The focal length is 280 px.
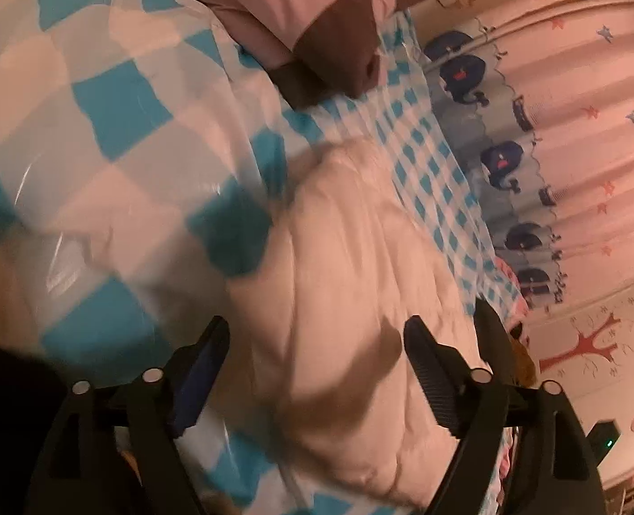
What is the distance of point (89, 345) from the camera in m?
0.08

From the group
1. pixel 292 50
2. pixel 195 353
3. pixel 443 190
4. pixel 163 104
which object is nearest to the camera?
pixel 195 353

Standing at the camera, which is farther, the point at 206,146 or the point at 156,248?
the point at 206,146

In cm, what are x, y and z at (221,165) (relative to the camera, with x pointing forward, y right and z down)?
(16.4, -6.2, -5.9)

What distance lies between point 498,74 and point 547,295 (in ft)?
4.50

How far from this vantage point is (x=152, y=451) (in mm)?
42

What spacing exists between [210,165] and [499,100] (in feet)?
4.05

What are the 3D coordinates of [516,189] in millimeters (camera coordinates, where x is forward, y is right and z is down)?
(1014, 943, -308)

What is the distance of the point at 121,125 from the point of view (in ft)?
0.36

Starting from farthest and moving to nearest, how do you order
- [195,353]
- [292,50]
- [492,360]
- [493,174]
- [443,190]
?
[493,174] > [443,190] > [492,360] > [292,50] > [195,353]

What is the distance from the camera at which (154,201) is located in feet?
0.40

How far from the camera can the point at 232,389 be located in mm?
134

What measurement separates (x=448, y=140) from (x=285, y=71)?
3.441 feet

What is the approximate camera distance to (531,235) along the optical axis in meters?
1.14

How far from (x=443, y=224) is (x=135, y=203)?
846 mm

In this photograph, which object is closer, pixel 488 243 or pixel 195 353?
pixel 195 353

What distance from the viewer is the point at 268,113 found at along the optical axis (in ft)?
0.75

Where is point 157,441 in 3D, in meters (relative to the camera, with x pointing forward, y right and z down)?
(0.045, -0.037, 0.044)

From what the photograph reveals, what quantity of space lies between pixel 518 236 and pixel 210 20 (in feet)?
5.09

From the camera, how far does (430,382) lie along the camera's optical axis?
0.287ft

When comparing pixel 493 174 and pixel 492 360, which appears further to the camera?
pixel 493 174

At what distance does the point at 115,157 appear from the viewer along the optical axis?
0.347 feet

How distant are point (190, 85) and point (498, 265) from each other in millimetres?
1648
